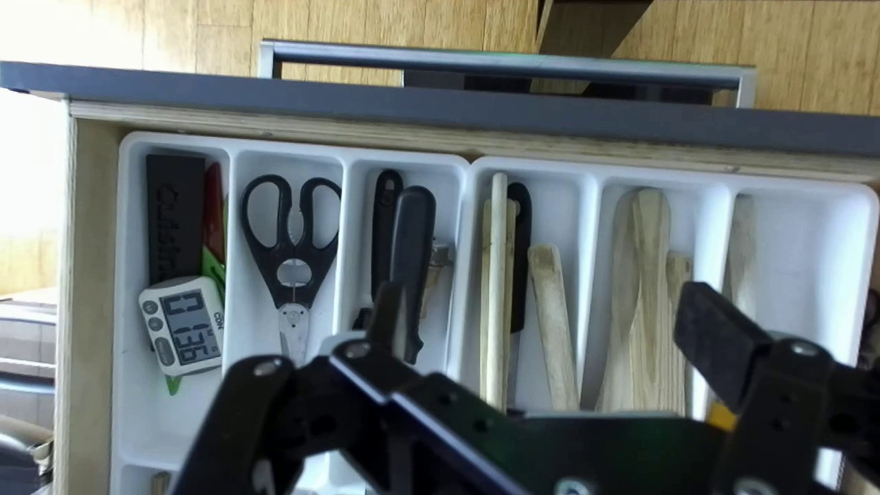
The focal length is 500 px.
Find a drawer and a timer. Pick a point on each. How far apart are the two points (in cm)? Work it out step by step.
Drawer: at (440, 115), depth ~ 33.1 cm
Timer: at (184, 325), depth ~ 43.0 cm
Difference across the image ~ 26.7 cm
Depth difference = 43.0 - 33.1 = 9.9 cm
Distance = sqrt(difference across the image**2 + depth difference**2) = sqrt(26.7**2 + 9.9**2) = 28.5 cm
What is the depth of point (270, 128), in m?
0.36
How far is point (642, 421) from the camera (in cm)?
9.7
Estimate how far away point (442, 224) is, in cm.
39.4
